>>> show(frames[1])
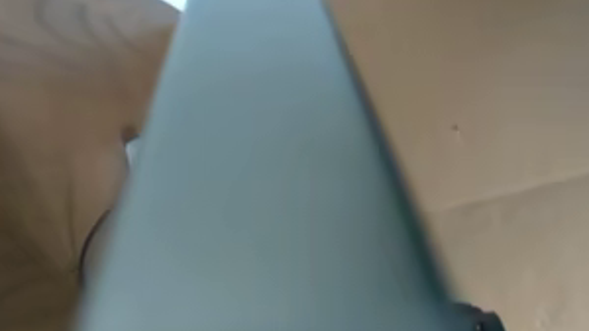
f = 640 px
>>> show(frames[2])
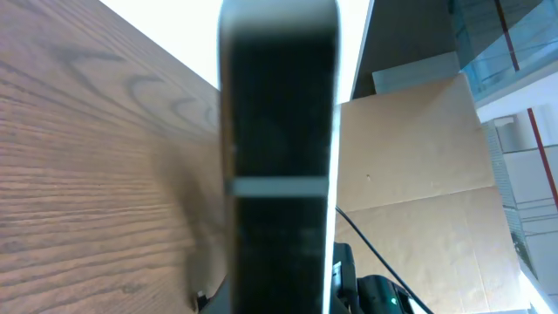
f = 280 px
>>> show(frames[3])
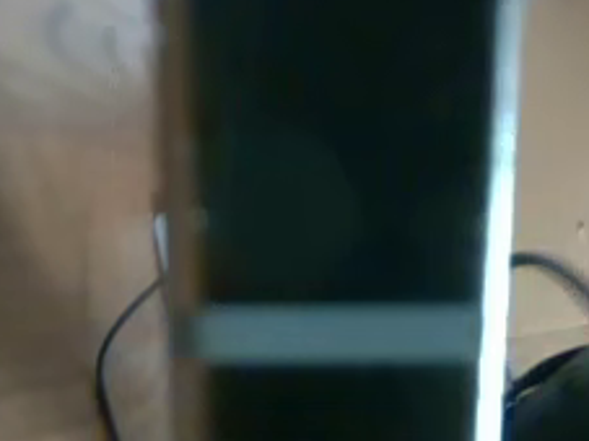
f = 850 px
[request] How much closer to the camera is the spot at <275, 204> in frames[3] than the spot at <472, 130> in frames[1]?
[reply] 37.5 inches
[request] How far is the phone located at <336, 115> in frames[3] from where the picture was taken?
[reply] 1.8 inches
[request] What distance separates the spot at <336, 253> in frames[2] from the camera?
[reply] 14.7 inches
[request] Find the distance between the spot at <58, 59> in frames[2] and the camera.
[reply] 10.8 inches
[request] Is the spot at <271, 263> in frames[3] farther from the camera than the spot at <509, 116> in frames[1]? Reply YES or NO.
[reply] NO
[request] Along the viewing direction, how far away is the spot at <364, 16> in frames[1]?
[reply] 40.2 inches
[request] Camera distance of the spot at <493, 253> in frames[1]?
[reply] 39.5 inches
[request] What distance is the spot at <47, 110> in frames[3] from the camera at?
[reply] 20.9 inches
